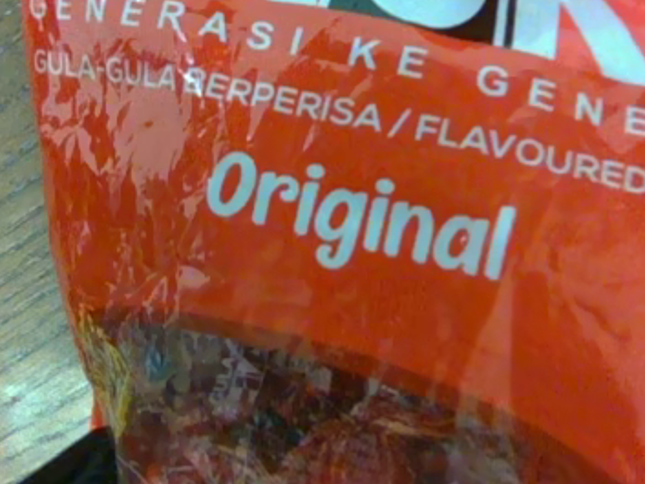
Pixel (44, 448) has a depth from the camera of eleven centimetres.
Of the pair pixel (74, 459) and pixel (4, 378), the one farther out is pixel (4, 378).
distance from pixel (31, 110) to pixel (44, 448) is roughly six centimetres
